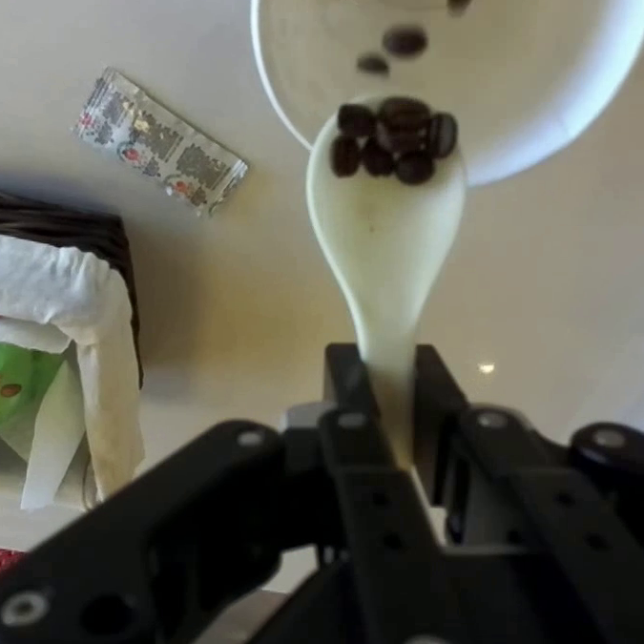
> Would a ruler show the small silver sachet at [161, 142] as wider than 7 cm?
No.
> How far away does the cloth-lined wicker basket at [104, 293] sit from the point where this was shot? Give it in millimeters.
292 mm.
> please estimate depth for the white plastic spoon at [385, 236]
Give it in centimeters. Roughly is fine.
16 cm.
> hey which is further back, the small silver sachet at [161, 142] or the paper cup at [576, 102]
The small silver sachet.
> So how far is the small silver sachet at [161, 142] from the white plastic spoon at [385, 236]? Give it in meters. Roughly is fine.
0.18 m.
